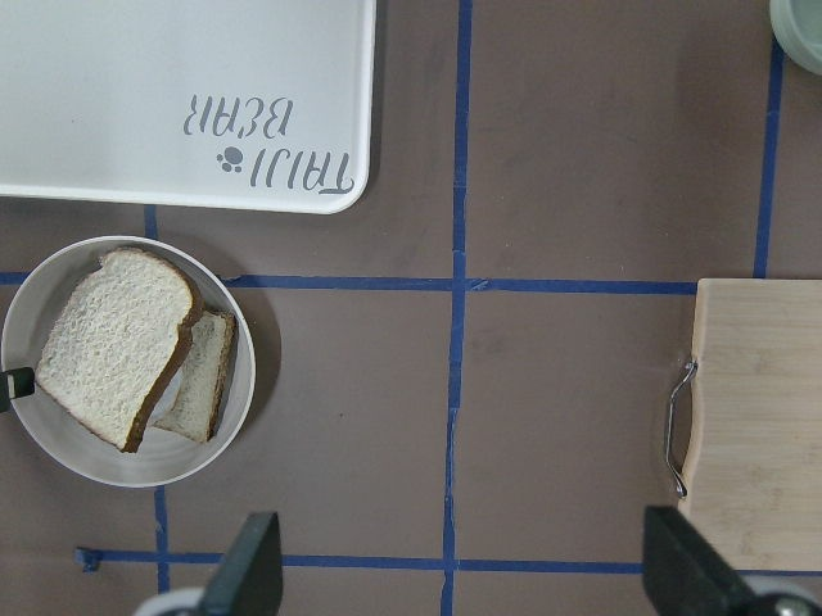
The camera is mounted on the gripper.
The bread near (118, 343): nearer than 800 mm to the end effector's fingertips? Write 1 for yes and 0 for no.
1
